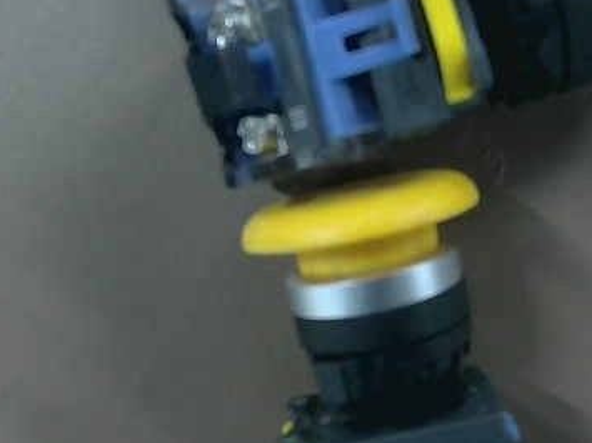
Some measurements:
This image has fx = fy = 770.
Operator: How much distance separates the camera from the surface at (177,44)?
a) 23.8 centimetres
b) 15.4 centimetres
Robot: b
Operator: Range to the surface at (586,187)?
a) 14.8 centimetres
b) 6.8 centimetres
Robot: a
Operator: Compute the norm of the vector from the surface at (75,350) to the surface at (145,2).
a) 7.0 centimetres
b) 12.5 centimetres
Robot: a
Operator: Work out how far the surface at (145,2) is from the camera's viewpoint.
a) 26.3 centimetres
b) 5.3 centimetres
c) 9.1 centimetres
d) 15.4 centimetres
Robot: d
